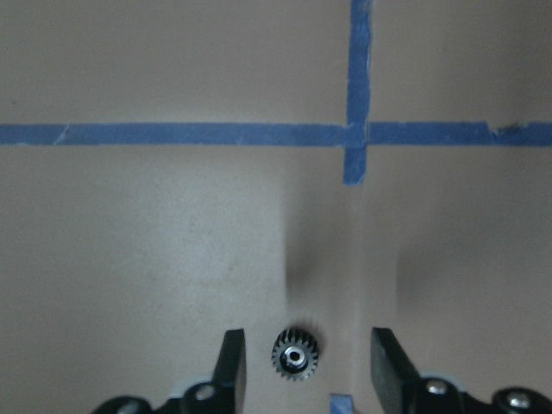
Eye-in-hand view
In terms of distance to the camera, between the spot at [172, 68] and the spot at [221, 378] the larger belongs to the spot at [172, 68].
A string stretched from the spot at [103, 168] to the spot at [221, 378] would measure 12.2 cm.
From the look of it, the spot at [103, 168] is 19.4 cm from the camera.
The z-distance from the camera to the spot at [342, 68] is 17.4 cm.
